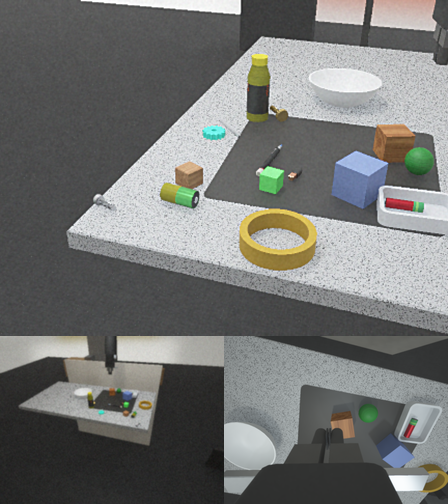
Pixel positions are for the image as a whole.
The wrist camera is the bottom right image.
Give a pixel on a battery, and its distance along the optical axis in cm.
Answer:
(410, 427), 27.3 cm

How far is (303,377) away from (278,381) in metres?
0.061

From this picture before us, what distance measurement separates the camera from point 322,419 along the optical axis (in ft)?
0.947

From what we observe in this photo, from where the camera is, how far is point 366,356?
947 millimetres

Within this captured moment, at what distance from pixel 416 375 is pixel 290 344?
1.123 meters

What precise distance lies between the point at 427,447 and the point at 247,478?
397 millimetres

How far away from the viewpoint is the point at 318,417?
0.287 m

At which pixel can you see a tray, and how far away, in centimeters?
(423, 423), 28.2 centimeters

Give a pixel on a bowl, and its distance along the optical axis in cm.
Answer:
(249, 445), 32.4 cm

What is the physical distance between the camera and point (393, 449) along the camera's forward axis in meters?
0.260

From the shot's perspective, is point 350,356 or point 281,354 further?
point 350,356

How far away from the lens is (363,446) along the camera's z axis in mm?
319

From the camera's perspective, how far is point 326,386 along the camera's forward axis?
256mm

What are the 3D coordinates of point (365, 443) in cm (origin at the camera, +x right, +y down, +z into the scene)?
(8.4, 6.5, 31.4)

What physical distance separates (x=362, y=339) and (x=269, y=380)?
0.722 metres

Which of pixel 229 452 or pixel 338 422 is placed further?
pixel 229 452

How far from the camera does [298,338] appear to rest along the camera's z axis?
2.993 feet

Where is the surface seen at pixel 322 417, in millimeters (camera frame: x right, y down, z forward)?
(-35, -5, 287)

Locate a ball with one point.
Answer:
(368, 413)

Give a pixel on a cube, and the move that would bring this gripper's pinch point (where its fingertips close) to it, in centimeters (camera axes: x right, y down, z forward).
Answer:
[343, 423], offset (2.4, -0.9, 11.5)

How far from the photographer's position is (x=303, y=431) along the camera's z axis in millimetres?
305

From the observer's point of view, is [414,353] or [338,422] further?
[414,353]
